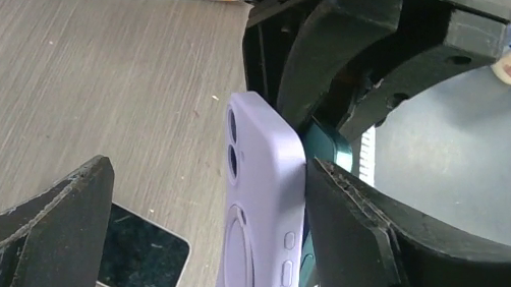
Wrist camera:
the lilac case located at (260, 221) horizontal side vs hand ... right
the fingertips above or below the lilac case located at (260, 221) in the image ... above
